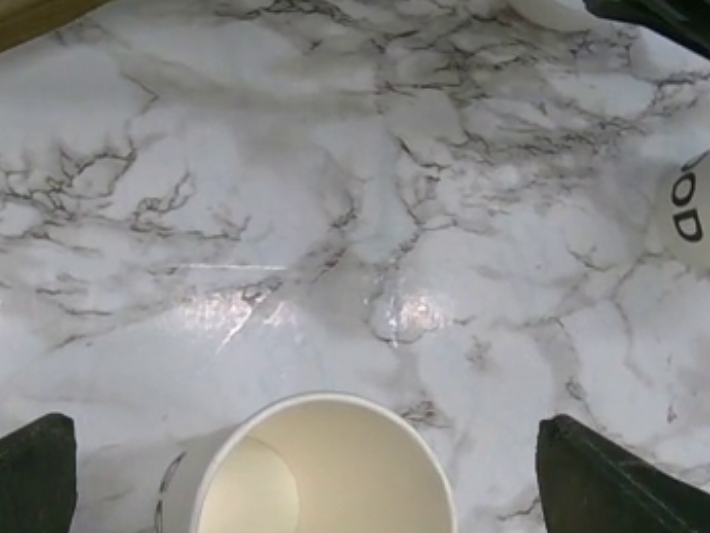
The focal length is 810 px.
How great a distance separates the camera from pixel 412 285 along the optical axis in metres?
0.39

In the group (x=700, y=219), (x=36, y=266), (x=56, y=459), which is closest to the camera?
(x=56, y=459)

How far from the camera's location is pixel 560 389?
417 mm

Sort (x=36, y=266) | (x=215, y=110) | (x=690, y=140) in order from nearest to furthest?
(x=36, y=266) < (x=215, y=110) < (x=690, y=140)

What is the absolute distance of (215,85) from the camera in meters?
0.36

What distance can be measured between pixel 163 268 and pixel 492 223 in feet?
0.56

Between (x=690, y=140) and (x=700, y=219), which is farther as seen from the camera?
(x=690, y=140)

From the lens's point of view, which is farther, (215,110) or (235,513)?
(215,110)

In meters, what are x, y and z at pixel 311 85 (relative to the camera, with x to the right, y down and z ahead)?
(-0.020, -0.084, 0.386)

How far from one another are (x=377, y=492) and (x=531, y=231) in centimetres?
19.3

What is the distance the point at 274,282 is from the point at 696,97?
300mm

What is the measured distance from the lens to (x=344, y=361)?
1.206 ft

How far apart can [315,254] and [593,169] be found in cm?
17.7

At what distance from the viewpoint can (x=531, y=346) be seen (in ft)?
1.36

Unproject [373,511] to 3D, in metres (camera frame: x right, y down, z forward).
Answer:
(0.007, 0.090, 0.289)

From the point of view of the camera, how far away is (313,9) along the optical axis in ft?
1.29

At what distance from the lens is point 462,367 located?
1.292ft

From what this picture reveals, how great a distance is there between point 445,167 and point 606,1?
10.4 centimetres

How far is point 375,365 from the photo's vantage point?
37.4 centimetres

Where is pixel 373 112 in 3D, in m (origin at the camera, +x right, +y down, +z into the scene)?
(0.009, -0.074, 0.398)

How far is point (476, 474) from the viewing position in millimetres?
386

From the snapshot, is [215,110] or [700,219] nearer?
[215,110]

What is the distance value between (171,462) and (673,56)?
378 millimetres
